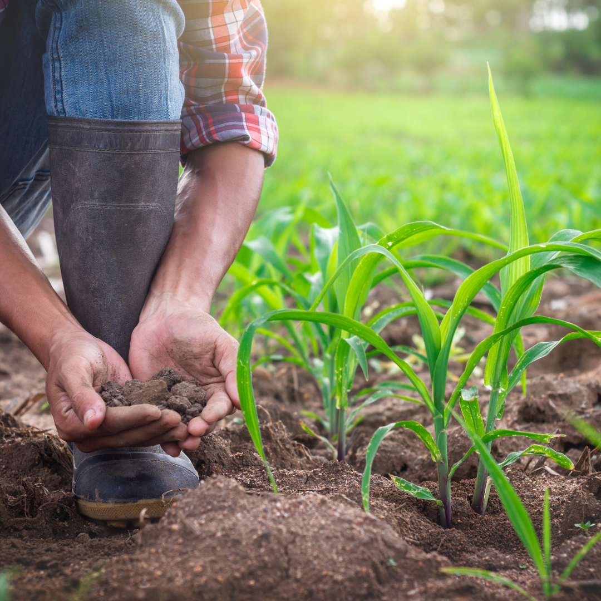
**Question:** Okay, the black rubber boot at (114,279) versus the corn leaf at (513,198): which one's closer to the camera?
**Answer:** The corn leaf.

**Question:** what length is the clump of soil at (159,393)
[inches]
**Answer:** 3.6 in.

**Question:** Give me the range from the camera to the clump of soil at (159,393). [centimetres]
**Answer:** 72.4 cm.

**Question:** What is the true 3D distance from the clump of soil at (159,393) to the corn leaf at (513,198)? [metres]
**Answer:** 0.341 m.

